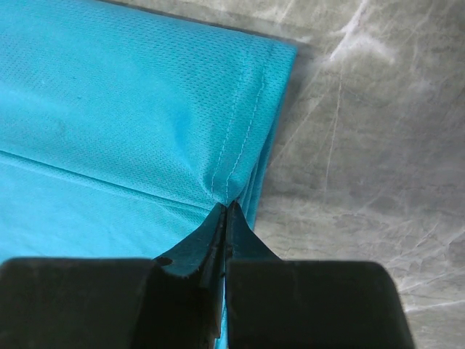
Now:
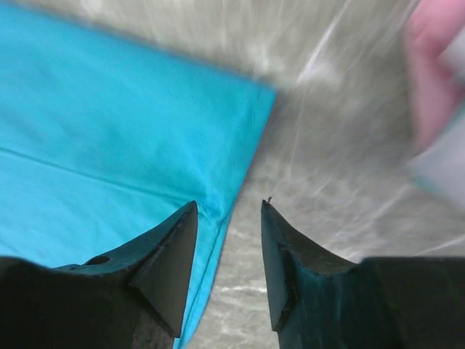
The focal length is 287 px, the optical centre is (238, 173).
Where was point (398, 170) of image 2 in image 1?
out of view
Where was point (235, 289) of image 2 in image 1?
hidden
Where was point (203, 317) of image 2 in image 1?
hidden
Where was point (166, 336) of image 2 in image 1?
on the gripper
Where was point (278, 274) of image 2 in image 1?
on the gripper
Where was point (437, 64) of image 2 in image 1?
out of view
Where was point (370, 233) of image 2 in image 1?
[441, 261]
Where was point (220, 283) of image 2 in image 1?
hidden
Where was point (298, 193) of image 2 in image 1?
[337, 209]
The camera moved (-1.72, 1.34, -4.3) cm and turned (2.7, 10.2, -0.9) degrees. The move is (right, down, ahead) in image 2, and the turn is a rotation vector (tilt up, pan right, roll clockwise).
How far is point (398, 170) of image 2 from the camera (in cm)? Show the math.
In image 1: out of view, so can't triangulate
Depth by eye ≈ 18.7 cm
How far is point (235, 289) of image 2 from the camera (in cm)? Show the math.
In image 1: hidden, so can't triangulate
Depth by eye ≈ 26.2 cm
